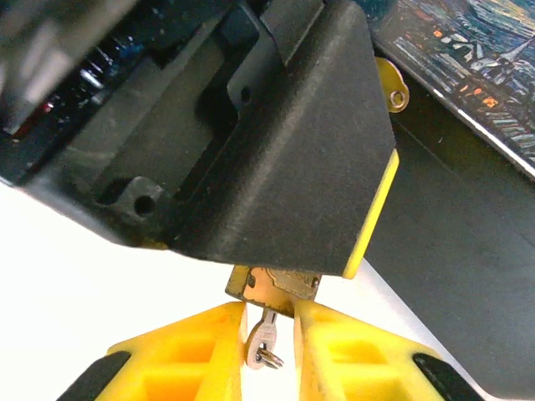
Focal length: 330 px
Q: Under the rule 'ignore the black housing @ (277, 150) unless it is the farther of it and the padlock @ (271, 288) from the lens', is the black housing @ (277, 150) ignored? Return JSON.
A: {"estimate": "yes"}
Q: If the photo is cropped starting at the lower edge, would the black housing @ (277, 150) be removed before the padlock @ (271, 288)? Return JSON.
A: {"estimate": "no"}
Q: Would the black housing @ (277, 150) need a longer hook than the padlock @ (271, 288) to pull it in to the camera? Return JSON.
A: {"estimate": "no"}
